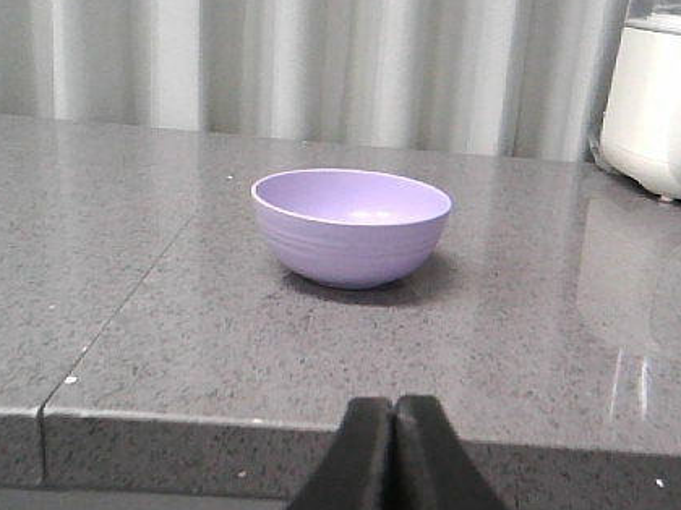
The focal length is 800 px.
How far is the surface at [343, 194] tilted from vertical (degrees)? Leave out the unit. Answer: 22
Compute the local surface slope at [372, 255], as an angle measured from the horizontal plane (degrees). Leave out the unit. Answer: 67
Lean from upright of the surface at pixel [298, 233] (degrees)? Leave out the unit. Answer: 16
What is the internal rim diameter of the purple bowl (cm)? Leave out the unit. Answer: 13.0
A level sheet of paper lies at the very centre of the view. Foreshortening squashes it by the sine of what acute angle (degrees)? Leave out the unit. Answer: 20
